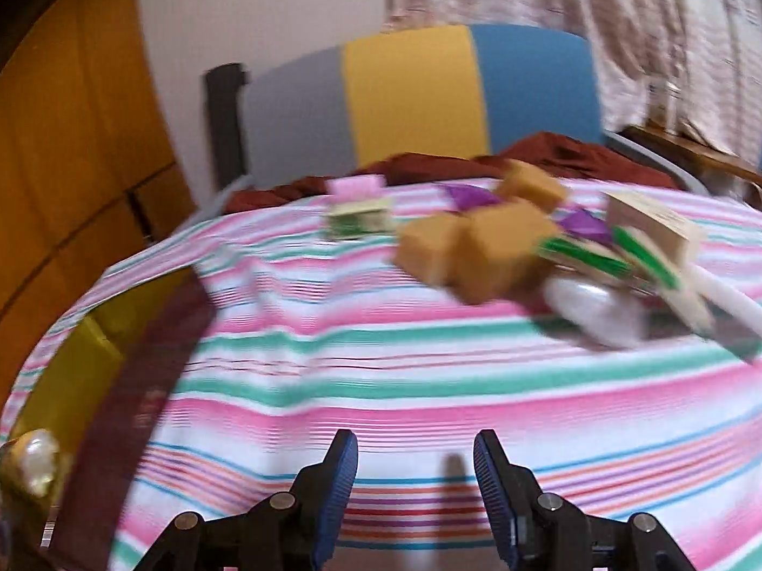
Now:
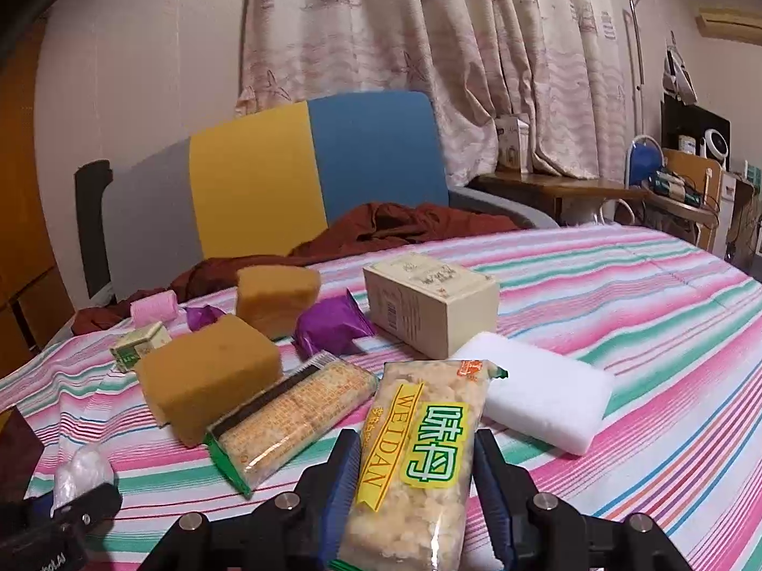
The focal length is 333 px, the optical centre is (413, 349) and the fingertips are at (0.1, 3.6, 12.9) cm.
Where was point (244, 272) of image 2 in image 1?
[518, 163]
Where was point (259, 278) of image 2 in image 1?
[530, 173]
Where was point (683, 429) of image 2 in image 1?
out of view
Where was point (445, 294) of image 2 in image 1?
[683, 233]
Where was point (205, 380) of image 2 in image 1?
[523, 245]
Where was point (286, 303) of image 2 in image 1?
[544, 202]
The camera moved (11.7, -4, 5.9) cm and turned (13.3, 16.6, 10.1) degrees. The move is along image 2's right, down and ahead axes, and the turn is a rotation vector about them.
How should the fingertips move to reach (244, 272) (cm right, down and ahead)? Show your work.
In image 1: (518, 163)
Lens distortion: too large to triangulate
Depth by eye ~ 23.1 cm
Right of the camera ~ -13.2 cm
Down from the camera ~ -6.1 cm
Offset = (right, down, depth) - fingertips = (-13.2, -6.1, 23.1) - (0.1, 3.6, 12.9) = (-13.3, -9.7, 10.2) cm
Between the fingers? no
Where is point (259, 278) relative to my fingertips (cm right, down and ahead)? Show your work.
In image 1: (530, 173)
Lens distortion: too large to triangulate
Depth by eye ~ 23.5 cm
Right of the camera ~ -12.1 cm
Down from the camera ~ -5.6 cm
Offset = (right, down, depth) - fingertips = (-12.1, -5.6, 23.5) - (0.1, 3.6, 12.9) = (-12.2, -9.2, 10.6) cm
Between the fingers? no
